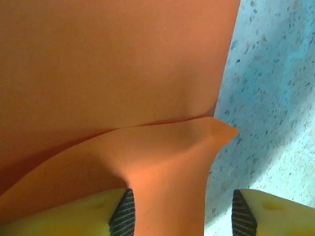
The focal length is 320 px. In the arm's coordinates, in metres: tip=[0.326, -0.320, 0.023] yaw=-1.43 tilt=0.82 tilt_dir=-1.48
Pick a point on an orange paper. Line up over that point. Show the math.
Orange paper: at (162, 202)
Spot straight below the gripper: (152, 181)
Gap right in the image ~ 0.004 m
Gap up in the image ~ -0.013 m
Image right, in the arm's axes = (cos(yaw), sin(yaw)) = (cos(-1.43), sin(-1.43)) = (0.140, -0.990)
Image up, in the arm's axes = (-sin(yaw), cos(yaw)) = (0.990, 0.140)
Move = gap right * image right + gap up * image up = 0.004 * (0.140, -0.990) + (-0.013) * (0.990, 0.140) = (-0.012, -0.006) m
Target = tip + move = (0.326, -0.320) + (-0.012, -0.006) = (0.314, -0.326) m
Length of the move = sqrt((-0.012)**2 + (-0.006)**2) = 0.013 m
Lined up already (within 0.02 m)? 0.013 < 0.02, so yes
